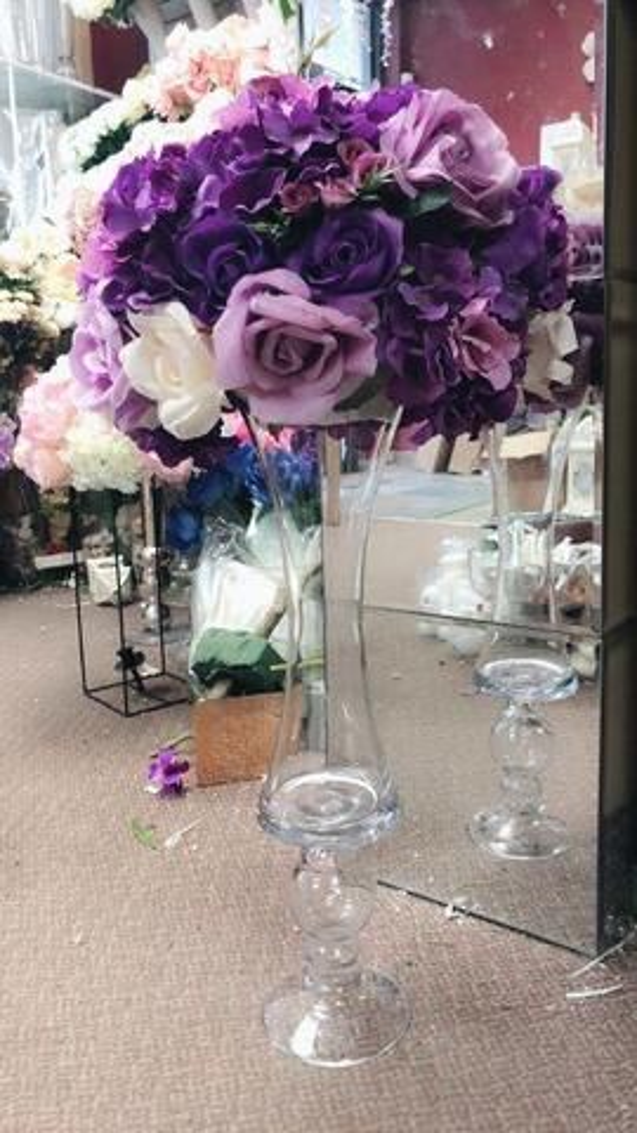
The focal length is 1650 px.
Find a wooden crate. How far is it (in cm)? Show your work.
Position in the image: (234, 737)
Edge pixels: (199, 784), (274, 692)
Size in the image = sqrt((274 - 199)^2 + (784 - 692)^2) = 119 px
Actual size ≈ 15.6 cm
Distance = focal length * actual size / size in the image = 1650 * 15.6 / 119 = 216.3 cm
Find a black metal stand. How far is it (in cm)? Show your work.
Position in the image: (126, 650)
Edge pixels: (76, 492), (142, 714)
Size in the image = sqrt((142 - 76)^2 + (714 - 492)^2) = 232 px
Actual size ≈ 36.2 cm
Distance = focal length * actual size / size in the image = 1650 * 36.2 / 232 = 257.5 cm
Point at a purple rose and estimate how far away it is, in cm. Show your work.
Position in the image: (291, 350)
Edge pixels: (227, 310), (352, 390)
Size in the image = sqrt((352 - 227)^2 + (390 - 310)^2) = 148 px
Actual size ≈ 12.1 cm
Distance = focal length * actual size / size in the image = 1650 * 12.1 / 148 = 134.9 cm
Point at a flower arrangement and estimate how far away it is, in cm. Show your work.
Position in the image: (322, 265)
Edge pixels: (86, 303), (562, 232)
Size in the image = sqrt((562 - 86)^2 + (303 - 232)^2) = 481 px
Actual size ≈ 40.1 cm
Distance = focal length * actual size / size in the image = 1650 * 40.1 / 481 = 137.6 cm
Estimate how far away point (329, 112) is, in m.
1.368
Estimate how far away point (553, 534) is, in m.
1.720
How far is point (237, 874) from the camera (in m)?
1.892
